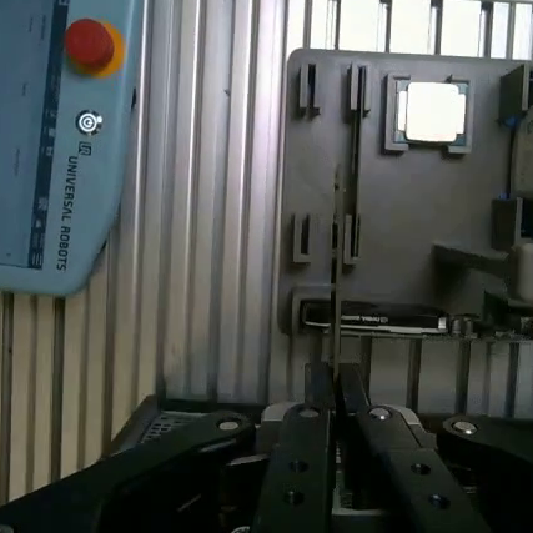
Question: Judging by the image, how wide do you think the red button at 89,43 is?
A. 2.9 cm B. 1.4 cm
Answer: A. 2.9 cm

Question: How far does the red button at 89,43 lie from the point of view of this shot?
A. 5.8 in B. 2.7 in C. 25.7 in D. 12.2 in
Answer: D. 12.2 in

